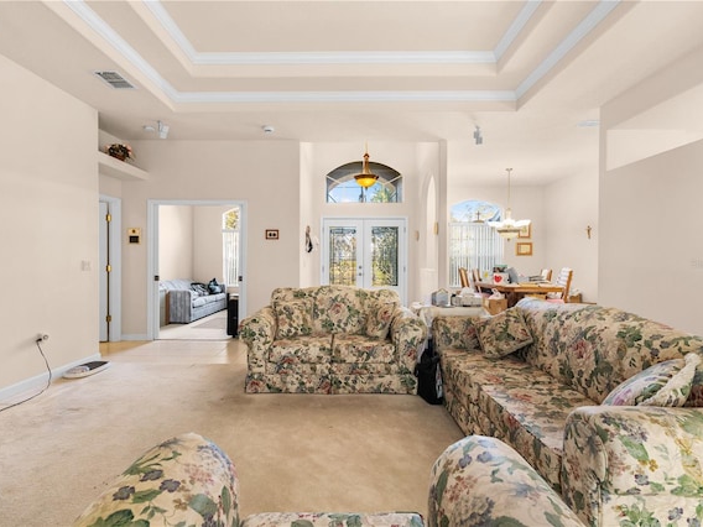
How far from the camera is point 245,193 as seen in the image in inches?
220

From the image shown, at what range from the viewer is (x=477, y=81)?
4142 mm

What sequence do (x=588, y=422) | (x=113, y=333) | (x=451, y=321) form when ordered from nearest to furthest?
1. (x=588, y=422)
2. (x=451, y=321)
3. (x=113, y=333)

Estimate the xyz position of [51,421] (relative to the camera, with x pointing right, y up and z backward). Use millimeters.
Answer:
(-2188, -1149, -2796)

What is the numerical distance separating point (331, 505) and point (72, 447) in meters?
1.75

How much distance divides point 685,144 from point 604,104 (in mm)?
1172

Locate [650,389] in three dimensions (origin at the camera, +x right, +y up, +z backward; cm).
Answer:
(113, -48, -153)

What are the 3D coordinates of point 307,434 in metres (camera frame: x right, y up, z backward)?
(-0.30, -1.15, -2.63)

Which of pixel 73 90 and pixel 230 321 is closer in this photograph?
pixel 73 90

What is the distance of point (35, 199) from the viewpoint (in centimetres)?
353

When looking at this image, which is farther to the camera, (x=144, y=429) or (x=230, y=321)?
(x=230, y=321)

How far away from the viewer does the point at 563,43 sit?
134 inches

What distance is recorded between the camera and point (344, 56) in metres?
3.88

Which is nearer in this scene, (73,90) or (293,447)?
(293,447)

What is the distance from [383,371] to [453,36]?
3.06 metres

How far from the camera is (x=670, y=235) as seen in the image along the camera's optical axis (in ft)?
11.4

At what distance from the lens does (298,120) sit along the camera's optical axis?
4728 millimetres

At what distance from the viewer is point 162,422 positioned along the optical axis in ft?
9.20

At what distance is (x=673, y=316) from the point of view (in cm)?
344

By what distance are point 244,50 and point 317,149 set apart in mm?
4559

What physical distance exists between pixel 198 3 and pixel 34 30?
1218 millimetres

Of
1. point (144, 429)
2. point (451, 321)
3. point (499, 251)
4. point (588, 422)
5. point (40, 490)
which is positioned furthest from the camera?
point (499, 251)

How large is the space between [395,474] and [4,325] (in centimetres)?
339
